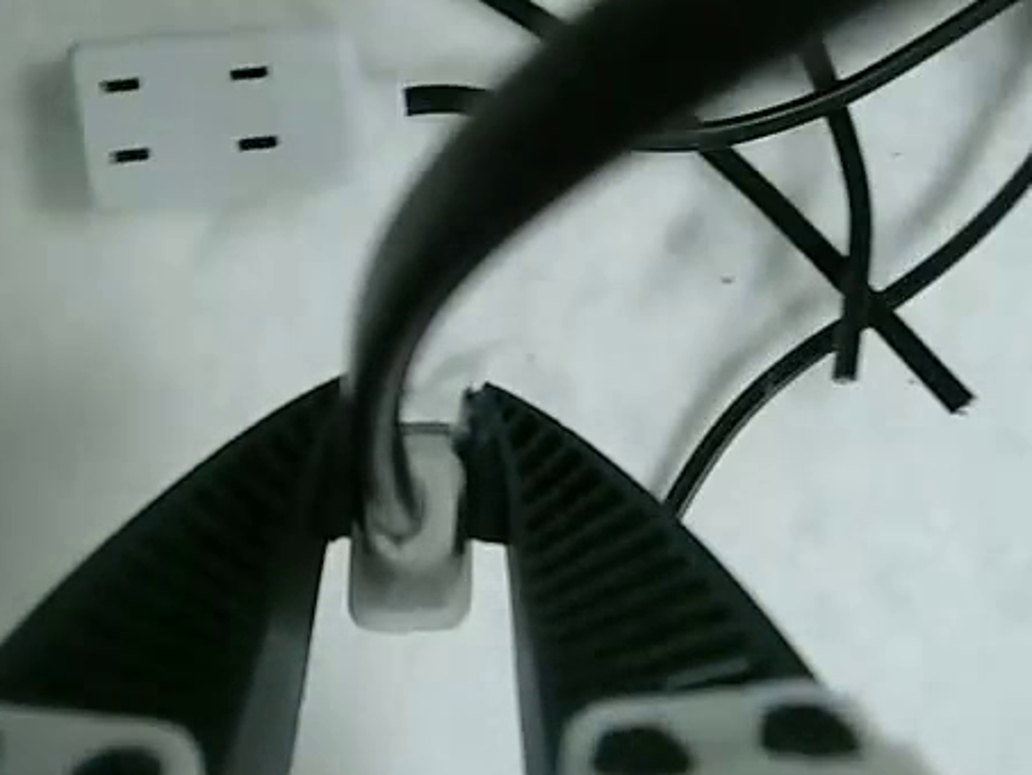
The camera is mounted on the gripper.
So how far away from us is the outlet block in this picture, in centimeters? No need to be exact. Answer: Around 19cm.
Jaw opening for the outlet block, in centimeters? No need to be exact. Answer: 3cm or so.
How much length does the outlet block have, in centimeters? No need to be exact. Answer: close to 5cm
